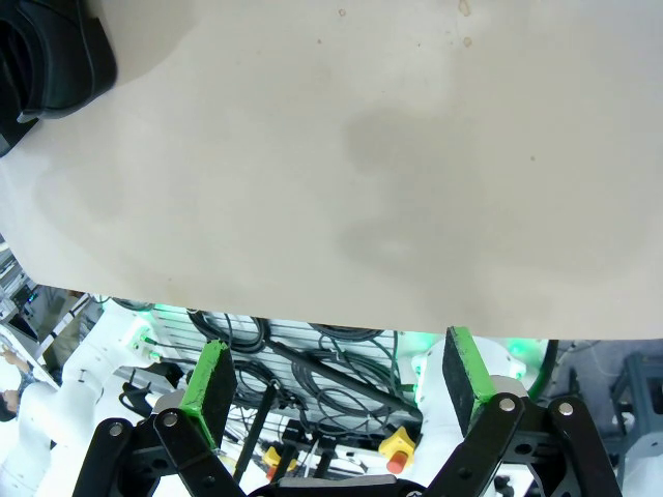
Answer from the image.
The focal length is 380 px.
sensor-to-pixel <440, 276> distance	0.315 m
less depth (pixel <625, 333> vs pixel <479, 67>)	pixel <479, 67>
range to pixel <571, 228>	0.244 m
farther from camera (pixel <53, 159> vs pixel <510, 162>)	pixel <53, 159>
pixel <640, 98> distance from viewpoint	0.168 m
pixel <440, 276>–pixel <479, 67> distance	0.176 m
